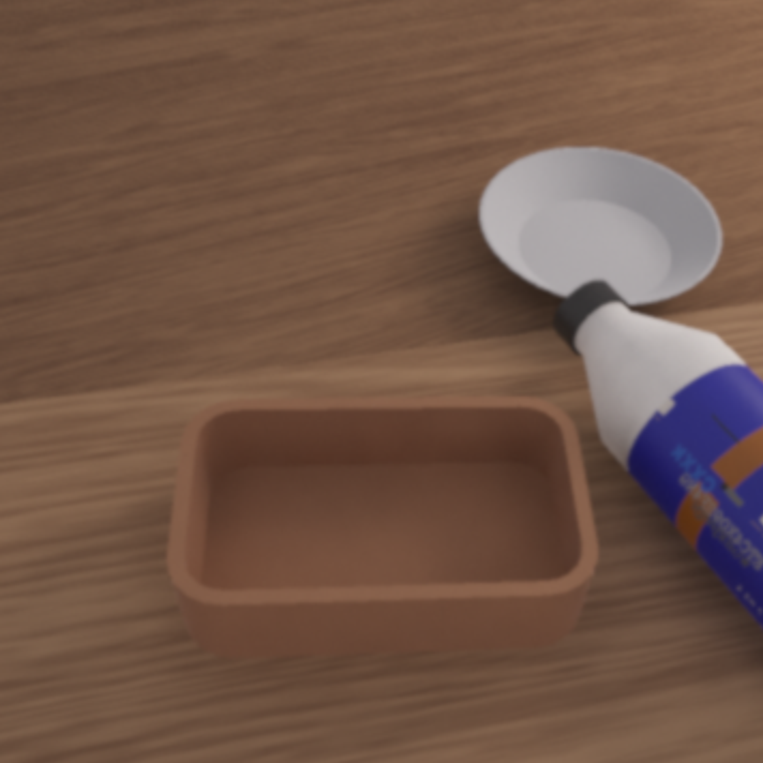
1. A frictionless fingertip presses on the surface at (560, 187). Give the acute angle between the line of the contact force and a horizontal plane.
Around 50°.
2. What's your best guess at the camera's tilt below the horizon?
Around 47°.
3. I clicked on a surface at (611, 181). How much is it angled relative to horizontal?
Around 41°.
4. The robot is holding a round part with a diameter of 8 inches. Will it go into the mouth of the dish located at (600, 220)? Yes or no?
No.
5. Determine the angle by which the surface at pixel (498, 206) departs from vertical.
Around 47°.
